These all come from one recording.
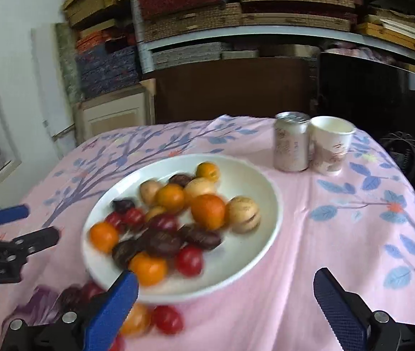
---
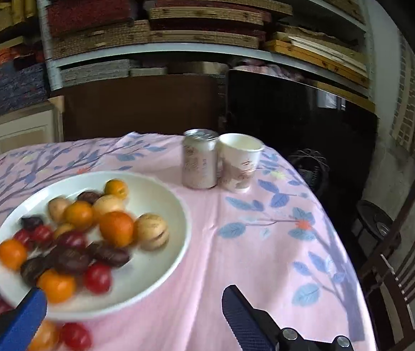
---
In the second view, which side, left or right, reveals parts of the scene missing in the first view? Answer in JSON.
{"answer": "right"}
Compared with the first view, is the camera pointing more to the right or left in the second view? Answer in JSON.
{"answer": "right"}
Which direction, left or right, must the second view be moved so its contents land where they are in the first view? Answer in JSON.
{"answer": "right"}
